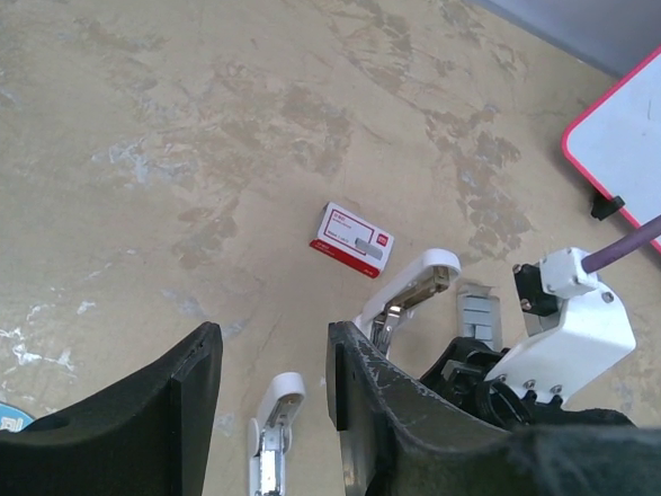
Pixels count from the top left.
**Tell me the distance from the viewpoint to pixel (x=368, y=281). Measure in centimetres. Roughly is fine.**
44 centimetres

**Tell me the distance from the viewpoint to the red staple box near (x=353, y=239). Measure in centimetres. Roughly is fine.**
42 centimetres

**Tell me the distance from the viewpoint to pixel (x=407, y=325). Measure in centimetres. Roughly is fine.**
44 centimetres

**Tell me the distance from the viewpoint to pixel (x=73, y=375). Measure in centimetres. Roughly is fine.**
32 centimetres

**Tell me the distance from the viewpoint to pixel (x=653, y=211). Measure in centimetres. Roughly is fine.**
56 centimetres

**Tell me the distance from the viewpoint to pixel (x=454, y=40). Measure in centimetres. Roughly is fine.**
56 centimetres

